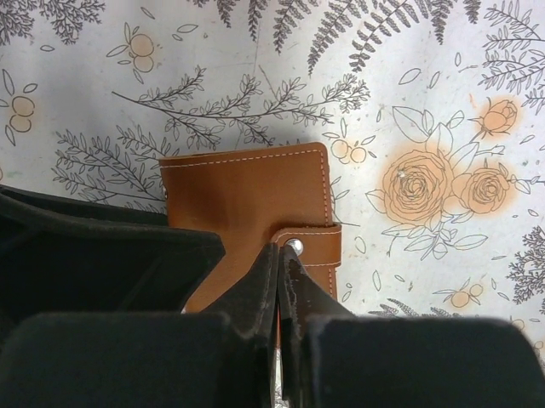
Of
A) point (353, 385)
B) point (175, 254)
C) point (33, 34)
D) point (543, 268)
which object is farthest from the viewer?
point (543, 268)

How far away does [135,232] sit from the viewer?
0.12 metres

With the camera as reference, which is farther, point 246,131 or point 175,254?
point 246,131

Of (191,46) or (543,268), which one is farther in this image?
(543,268)

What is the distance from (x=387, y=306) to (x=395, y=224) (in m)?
0.05

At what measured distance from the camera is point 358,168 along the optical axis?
0.628 feet

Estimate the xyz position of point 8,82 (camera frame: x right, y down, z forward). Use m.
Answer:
(-0.118, -0.054, 0.166)

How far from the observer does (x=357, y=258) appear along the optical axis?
0.20 metres

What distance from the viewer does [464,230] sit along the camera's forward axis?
0.21 meters

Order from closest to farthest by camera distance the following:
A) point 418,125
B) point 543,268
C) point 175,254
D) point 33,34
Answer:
point 175,254, point 33,34, point 418,125, point 543,268

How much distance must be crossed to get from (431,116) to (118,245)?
16.0cm

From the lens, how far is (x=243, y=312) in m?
0.08

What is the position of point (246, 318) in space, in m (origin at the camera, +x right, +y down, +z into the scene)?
(-0.005, 0.024, 0.076)

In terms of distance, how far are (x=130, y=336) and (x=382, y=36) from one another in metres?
0.18

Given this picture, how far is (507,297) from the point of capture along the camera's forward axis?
0.721 ft

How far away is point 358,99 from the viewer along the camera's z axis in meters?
0.18

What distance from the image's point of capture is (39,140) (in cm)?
17.3

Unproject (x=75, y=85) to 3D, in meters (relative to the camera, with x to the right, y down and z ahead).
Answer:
(-0.090, -0.054, 0.169)

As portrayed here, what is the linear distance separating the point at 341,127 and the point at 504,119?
9.0 cm

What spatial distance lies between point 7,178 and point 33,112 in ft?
0.11

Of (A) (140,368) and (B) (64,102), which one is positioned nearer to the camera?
(A) (140,368)

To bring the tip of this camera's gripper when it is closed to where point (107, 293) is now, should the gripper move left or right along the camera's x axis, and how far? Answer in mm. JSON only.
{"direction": "left", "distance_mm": 56}

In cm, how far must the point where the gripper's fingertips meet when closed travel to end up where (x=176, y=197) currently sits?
5.6

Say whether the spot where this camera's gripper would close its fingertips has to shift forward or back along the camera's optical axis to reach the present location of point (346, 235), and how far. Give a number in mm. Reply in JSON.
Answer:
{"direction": "forward", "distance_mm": 51}

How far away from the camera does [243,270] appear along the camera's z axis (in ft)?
0.59

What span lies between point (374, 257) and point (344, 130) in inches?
2.88

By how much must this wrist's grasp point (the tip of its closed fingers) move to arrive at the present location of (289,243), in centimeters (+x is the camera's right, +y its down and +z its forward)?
(0.5, -0.1, 2.4)
